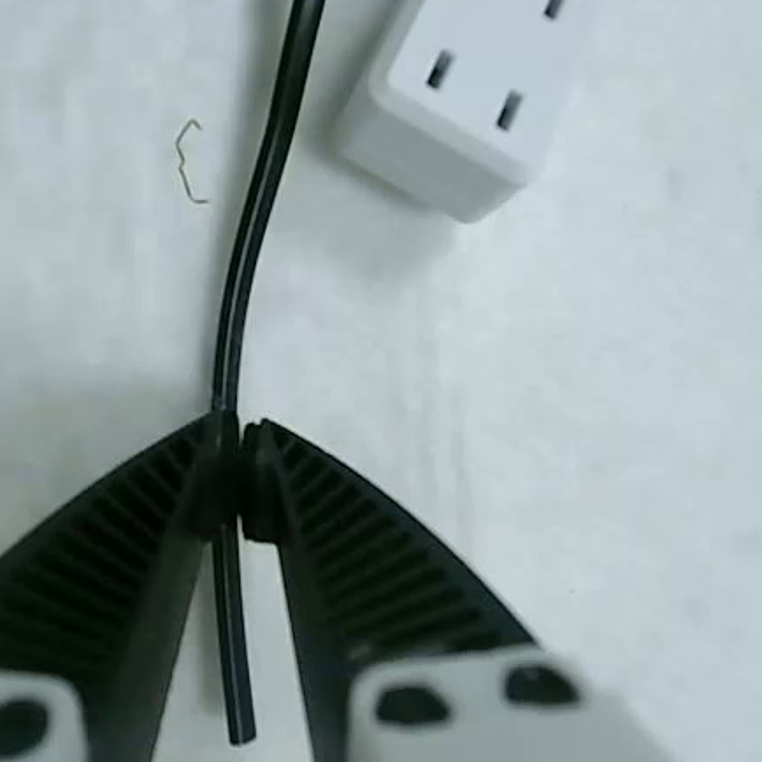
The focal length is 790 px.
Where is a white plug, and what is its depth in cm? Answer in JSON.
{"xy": [452, 113], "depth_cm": 11.2}
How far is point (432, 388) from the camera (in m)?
0.140
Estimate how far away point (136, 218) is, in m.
0.133
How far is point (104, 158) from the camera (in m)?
0.132
